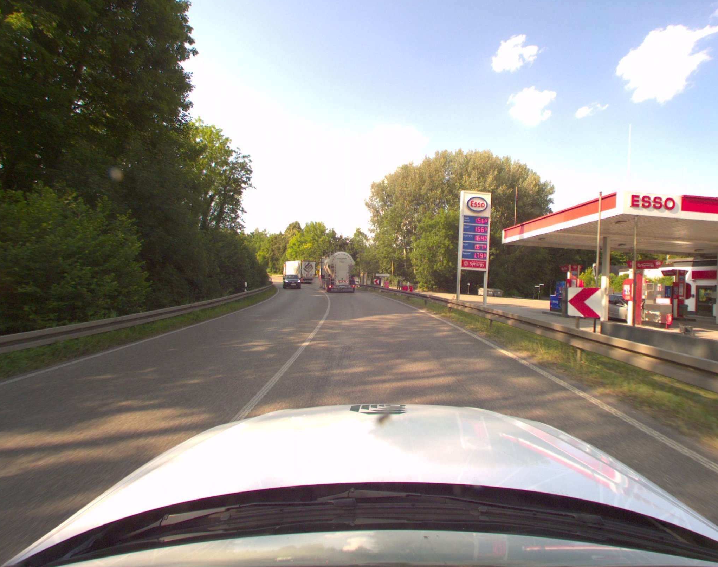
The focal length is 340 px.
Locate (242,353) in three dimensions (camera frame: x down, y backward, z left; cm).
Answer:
(141, -715, 237)

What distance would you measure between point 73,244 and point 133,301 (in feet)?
8.21

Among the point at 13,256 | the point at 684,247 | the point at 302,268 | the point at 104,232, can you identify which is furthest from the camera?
the point at 302,268

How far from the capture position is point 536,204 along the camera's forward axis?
238 ft

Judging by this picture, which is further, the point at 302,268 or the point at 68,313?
the point at 302,268

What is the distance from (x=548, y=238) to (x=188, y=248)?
20249mm

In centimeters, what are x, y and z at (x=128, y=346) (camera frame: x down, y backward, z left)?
(142, -808, 526)

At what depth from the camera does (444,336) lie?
865cm

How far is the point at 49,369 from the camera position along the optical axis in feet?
20.2

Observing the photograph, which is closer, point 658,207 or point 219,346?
point 219,346

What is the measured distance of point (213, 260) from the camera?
17.9 meters

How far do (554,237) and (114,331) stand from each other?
21.8 m

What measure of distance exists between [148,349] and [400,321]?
7.22 meters

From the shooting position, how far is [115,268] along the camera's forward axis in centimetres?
1048

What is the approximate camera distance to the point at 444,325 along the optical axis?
34.7 ft

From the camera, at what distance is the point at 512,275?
234ft

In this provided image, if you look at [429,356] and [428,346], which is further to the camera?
[428,346]

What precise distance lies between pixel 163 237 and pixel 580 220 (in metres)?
17.9

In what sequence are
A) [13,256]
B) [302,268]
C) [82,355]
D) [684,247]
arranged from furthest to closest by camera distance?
[302,268] > [684,247] > [13,256] > [82,355]

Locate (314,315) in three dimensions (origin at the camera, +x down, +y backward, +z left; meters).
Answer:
(1.26, -13.89, 1.78)

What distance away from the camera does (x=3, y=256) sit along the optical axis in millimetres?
7753

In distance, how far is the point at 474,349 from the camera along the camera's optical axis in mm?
7069

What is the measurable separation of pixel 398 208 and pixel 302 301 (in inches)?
2104
